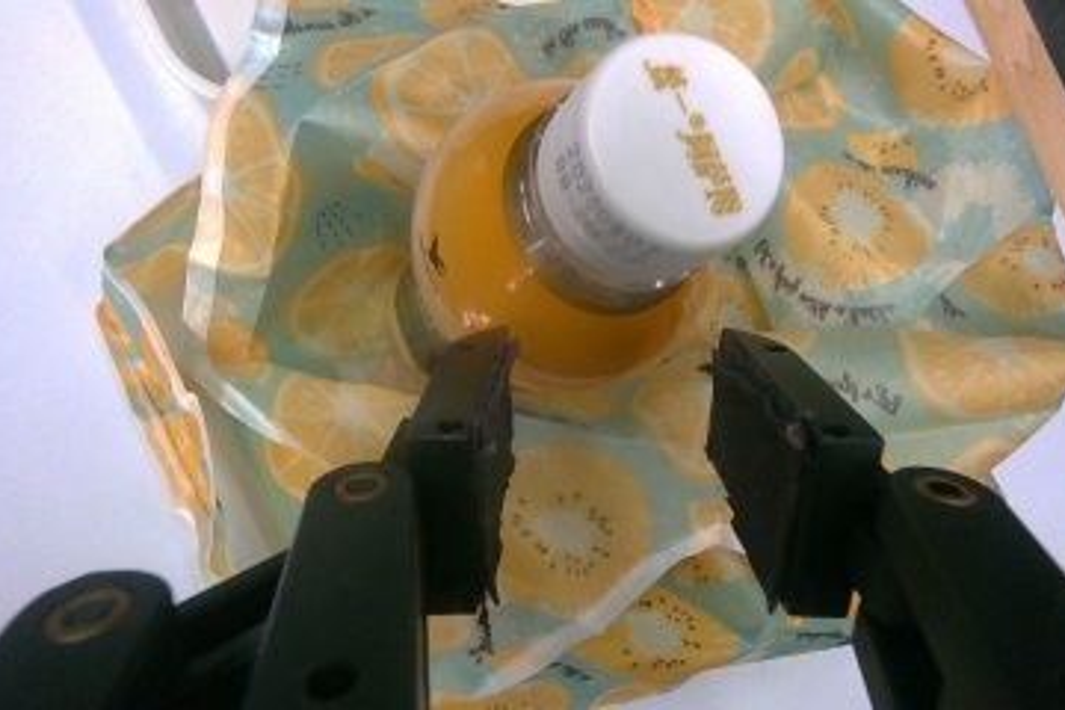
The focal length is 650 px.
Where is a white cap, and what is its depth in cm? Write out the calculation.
Position in the image: (661, 155)
Edge pixels: (573, 252), (750, 74)
Apparent span = √((750 - 573)² + (252 - 74)²) = 251 px
Actual span ≈ 3.3 cm
Distance = focal length × actual span / apparent span = 650 × 3.3 / 251 = 8.5 cm
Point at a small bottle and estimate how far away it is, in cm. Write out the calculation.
Position in the image: (599, 181)
Edge pixels: (493, 326), (705, 41)
Apparent span = √((705 - 493)² + (326 - 41)²) = 355 px
Actual span ≈ 4.7 cm
Distance = focal length × actual span / apparent span = 650 × 4.7 / 355 = 8.6 cm
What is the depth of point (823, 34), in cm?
22.4
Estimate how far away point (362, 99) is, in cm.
14.9
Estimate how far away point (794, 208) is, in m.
0.214
